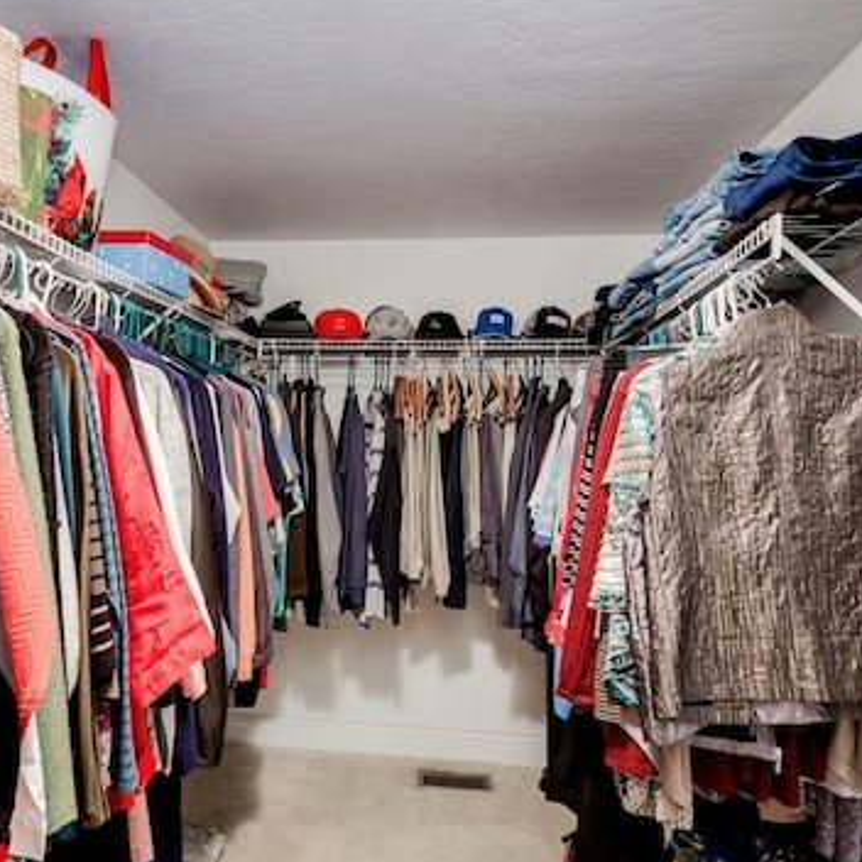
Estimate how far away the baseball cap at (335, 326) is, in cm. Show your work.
Opposite edges: (312, 324), (363, 324)
Physical size ≈ 21.2 cm
Size in pixels = 363 - 312 = 51 px
Focal length ≈ 620 px
Distance = focal length · physical size / size in pixels = 620 · 21.2 / 51 = 257.7 cm
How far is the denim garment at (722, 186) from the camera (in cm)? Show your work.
Opposite edges: (666, 233), (765, 147)
Physical size ≈ 30.2 cm
Size in pixels = √((765 - 666)² + (233 - 147)²) = 131 px
Distance = focal length · physical size / size in pixels = 620 · 30.2 / 131 = 142.9 cm
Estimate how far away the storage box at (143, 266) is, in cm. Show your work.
Opposite edges: (99, 234), (191, 280)
Physical size ≈ 27.8 cm
Size in pixels = √((191 - 99)² + (280 - 234)²) = 103 px
Distance = focal length · physical size / size in pixels = 620 · 27.8 / 103 = 167.3 cm
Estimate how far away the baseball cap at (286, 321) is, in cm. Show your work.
Opposite edges: (259, 322), (311, 322)
Physical size ≈ 21.4 cm
Size in pixels = 311 - 259 = 52 px
Distance = focal length · physical size / size in pixels = 620 · 21.4 / 52 = 255.2 cm
